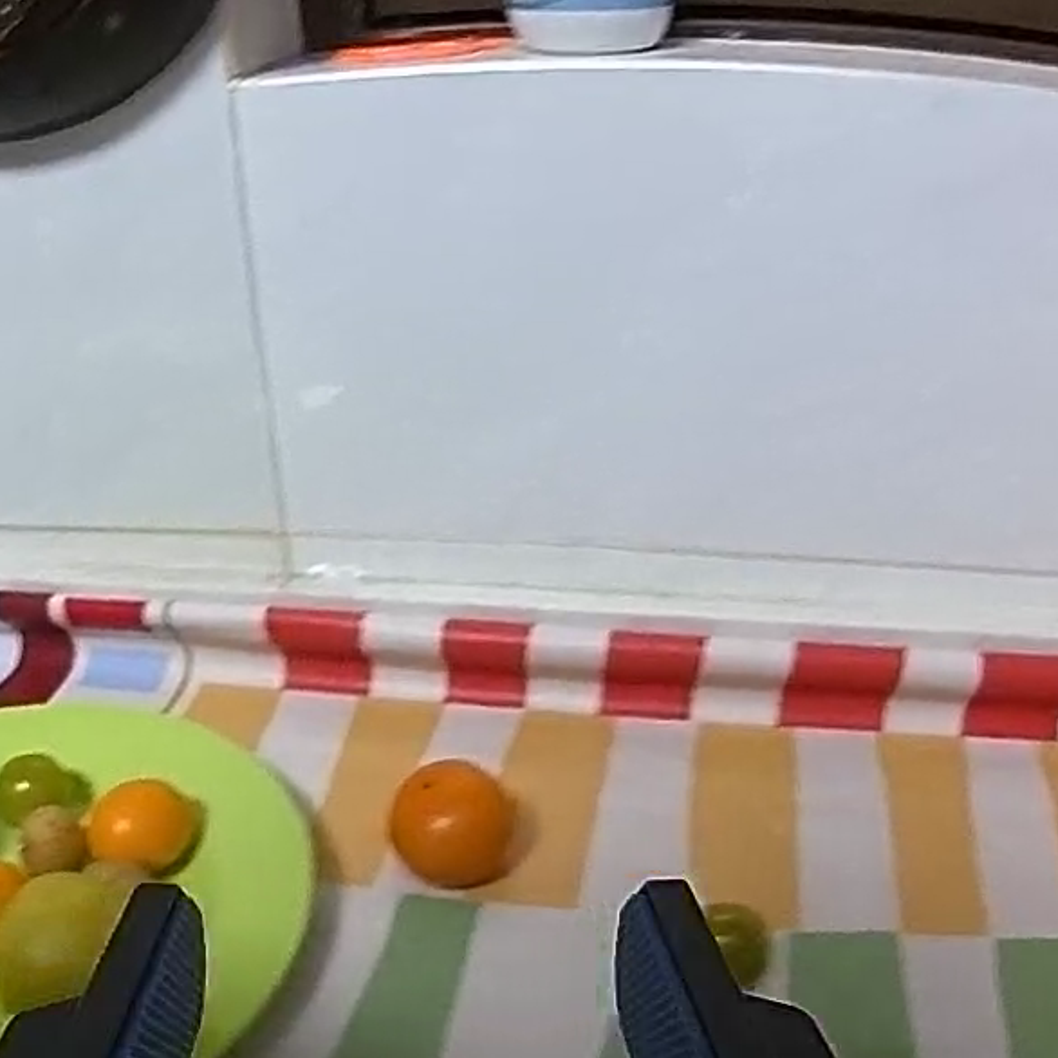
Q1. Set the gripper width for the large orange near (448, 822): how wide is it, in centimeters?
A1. Around 4.0 centimeters

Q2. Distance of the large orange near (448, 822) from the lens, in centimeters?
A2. Around 34.7 centimeters

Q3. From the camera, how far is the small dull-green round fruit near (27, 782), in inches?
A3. Around 14.9 inches

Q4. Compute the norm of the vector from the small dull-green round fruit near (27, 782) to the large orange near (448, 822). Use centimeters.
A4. Around 15.2 centimeters

